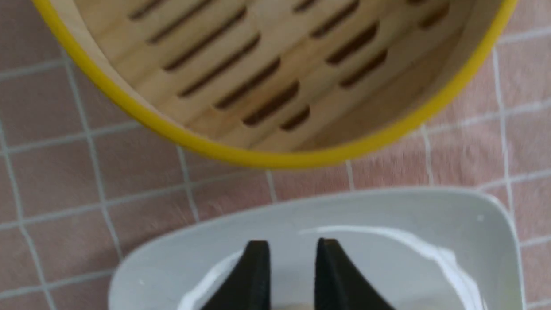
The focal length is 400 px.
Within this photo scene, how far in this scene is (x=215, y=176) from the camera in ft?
0.768

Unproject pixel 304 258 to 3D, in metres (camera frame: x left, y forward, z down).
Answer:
(-0.016, 0.225, 0.059)

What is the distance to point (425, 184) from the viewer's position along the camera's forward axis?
23.6cm

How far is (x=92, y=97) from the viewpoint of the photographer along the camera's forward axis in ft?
0.748

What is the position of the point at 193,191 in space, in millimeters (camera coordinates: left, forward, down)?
(48, 235, 22)

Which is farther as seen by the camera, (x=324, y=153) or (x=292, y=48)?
(x=292, y=48)

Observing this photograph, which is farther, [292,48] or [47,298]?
[47,298]

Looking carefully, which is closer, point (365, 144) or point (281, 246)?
point (365, 144)

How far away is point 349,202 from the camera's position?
0.209 metres

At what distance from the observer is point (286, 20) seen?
20.0 centimetres

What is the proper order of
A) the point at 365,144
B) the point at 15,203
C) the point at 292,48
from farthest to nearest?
1. the point at 15,203
2. the point at 292,48
3. the point at 365,144

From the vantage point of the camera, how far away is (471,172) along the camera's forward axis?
0.780ft

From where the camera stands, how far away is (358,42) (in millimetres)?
205

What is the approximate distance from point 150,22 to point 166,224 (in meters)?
0.112

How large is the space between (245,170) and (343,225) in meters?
0.064

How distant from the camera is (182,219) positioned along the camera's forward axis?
23.5cm

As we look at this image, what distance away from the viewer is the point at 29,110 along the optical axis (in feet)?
0.747

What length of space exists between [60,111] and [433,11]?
0.207 metres

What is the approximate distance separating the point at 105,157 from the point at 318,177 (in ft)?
0.404

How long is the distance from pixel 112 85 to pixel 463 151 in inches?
7.60

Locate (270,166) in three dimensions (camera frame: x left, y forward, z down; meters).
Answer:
(0.002, 0.161, 0.005)

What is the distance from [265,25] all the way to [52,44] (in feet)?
0.395

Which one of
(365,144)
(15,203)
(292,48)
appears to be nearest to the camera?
(365,144)
